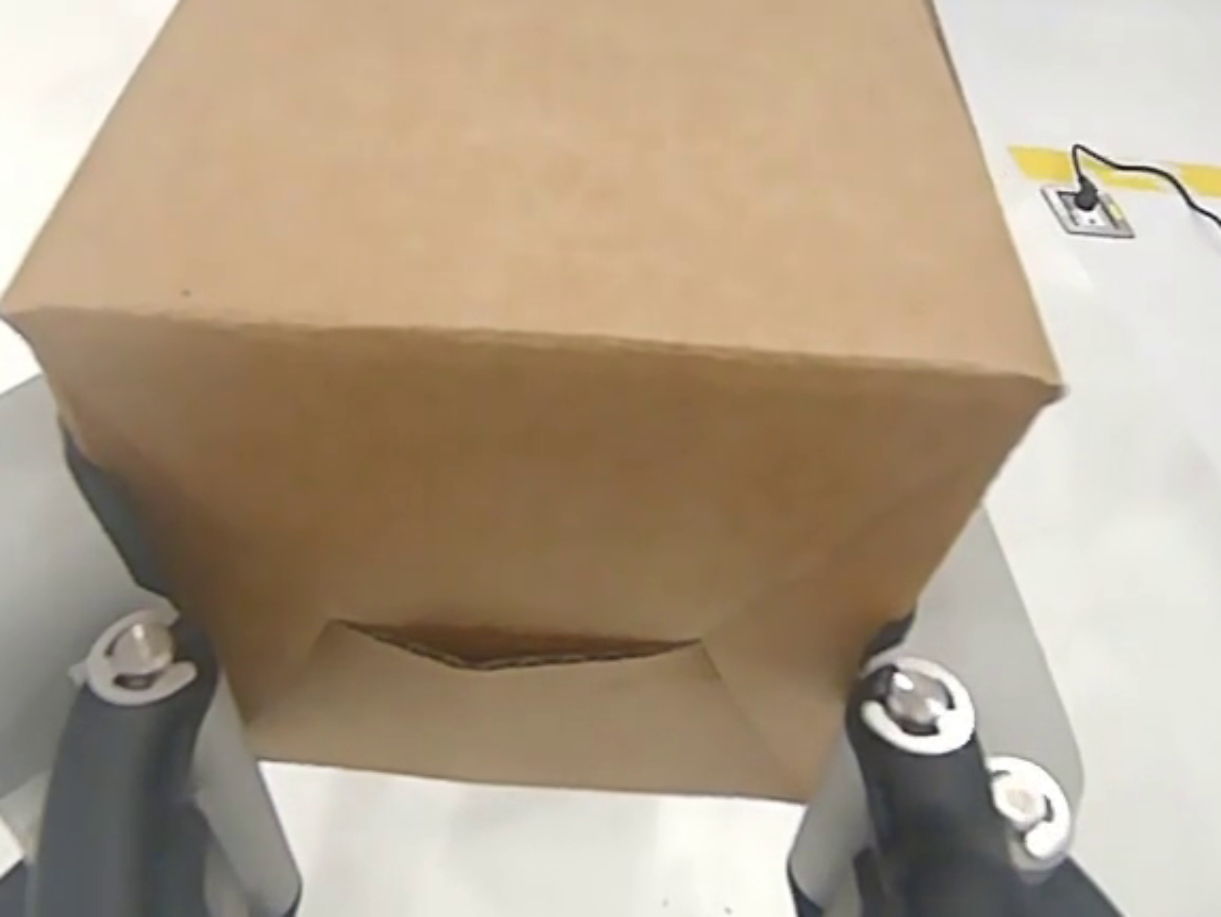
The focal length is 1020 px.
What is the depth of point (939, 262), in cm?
8.2
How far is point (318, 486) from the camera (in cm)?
8.9
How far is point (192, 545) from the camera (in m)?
0.098
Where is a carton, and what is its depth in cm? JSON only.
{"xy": [528, 156], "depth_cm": 8.9}
